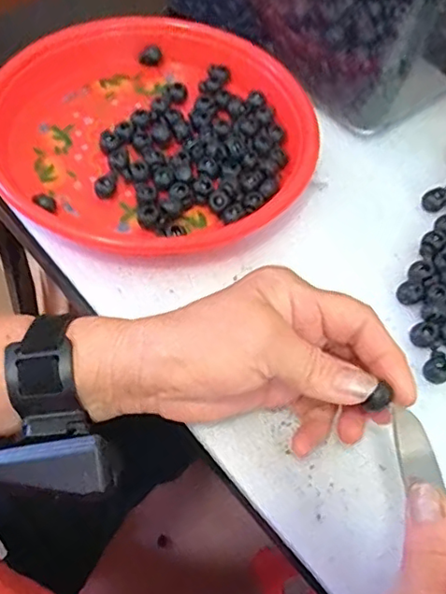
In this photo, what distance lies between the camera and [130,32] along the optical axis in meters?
0.505

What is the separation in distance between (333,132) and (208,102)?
0.326 ft

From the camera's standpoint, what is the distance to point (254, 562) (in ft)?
3.123

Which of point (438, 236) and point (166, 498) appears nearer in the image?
point (438, 236)

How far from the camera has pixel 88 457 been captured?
0.918 ft

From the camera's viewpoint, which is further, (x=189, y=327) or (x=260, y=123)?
(x=260, y=123)

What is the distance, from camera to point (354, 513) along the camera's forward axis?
316 mm

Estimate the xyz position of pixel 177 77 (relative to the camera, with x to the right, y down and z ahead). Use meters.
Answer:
(-0.040, -0.170, 0.494)

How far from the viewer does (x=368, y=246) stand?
43.6cm

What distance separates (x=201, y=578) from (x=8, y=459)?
2.553 feet

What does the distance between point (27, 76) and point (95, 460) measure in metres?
0.330

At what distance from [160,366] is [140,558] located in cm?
82.1

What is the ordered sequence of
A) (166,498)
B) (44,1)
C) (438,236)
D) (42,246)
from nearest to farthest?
(42,246) → (438,236) → (44,1) → (166,498)

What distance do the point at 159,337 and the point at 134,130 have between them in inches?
8.83

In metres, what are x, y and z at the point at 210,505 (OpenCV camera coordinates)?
(-0.021, 0.376, 1.008)

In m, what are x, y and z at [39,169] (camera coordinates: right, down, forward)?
(-0.135, -0.092, 0.428)

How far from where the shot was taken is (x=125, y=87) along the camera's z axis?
49.6 centimetres

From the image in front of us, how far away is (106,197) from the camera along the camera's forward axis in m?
0.417

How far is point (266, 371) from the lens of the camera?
0.914 feet

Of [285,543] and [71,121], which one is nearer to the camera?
[285,543]

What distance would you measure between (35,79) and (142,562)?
80.8 cm

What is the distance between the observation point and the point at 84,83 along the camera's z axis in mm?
498

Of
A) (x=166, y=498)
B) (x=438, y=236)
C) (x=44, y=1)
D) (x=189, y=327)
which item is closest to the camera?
(x=189, y=327)
